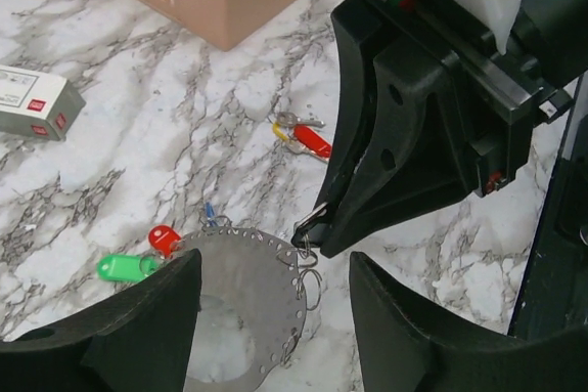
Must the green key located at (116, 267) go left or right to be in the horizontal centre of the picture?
right
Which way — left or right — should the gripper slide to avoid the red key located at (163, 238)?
right
